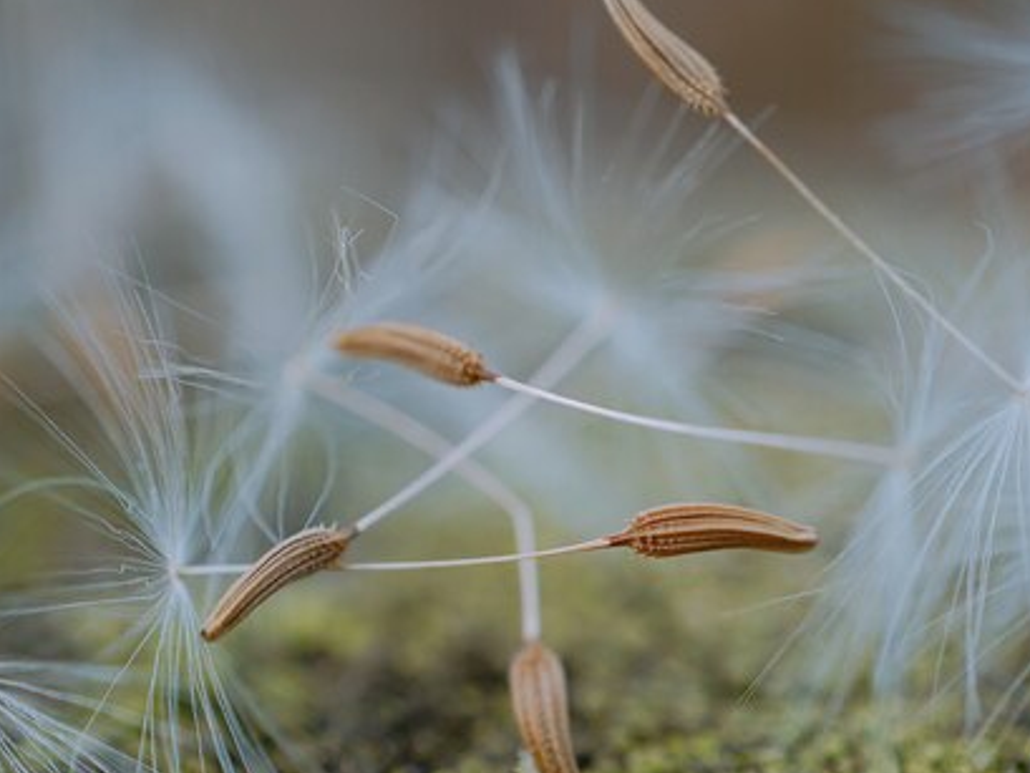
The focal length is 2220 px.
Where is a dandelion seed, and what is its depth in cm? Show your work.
Location: (477, 368)
Opposite edges: (336, 338), (885, 464)
Apparent size = sqrt((885 - 336)^2 + (464 - 338)^2) = 563 px
Actual size ≈ 1.1 cm
Depth = focal length * actual size / apparent size = 2220 * 1.1 / 563 = 4.3 cm
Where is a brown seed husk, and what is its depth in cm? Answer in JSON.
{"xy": [711, 532], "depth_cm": 4.1}
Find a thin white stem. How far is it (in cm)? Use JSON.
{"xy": [411, 565], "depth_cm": 4.0}
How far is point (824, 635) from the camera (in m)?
0.048
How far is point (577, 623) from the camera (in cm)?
5.2
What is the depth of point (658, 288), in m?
0.050
